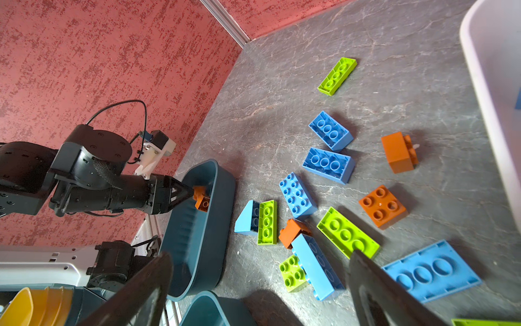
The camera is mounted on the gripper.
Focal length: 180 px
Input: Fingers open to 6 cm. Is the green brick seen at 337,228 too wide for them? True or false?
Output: False
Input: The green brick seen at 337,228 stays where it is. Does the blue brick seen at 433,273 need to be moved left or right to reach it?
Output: Left
